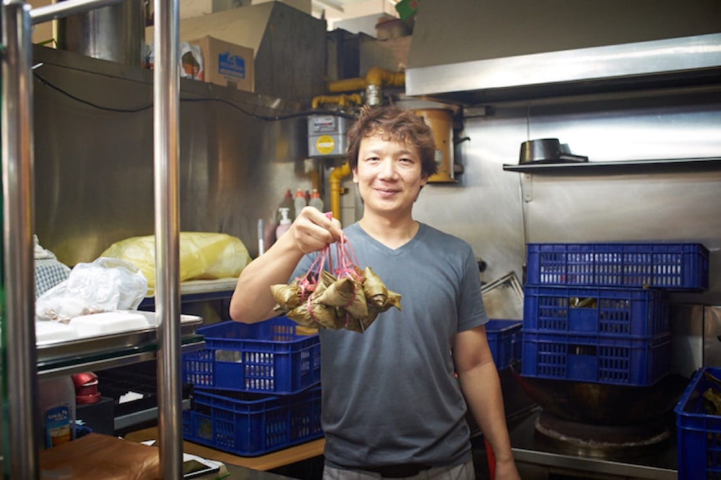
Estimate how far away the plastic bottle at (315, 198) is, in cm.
403.1
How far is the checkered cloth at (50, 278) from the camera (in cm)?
208.0
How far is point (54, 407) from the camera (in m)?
1.388
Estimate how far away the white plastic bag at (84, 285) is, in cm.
130.9
